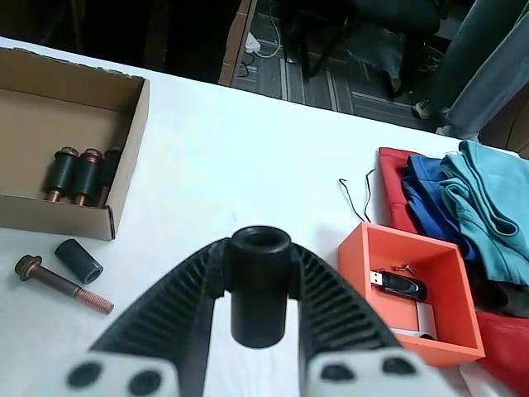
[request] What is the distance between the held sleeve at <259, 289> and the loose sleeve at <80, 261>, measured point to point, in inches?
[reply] 8.2 inches.
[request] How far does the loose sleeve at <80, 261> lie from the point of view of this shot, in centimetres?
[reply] 28.3 centimetres.
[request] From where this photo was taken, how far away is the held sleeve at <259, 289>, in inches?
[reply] 5.1 inches.
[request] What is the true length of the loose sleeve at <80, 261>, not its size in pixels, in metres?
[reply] 0.037 metres.
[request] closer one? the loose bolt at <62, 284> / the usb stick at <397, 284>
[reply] The loose bolt.
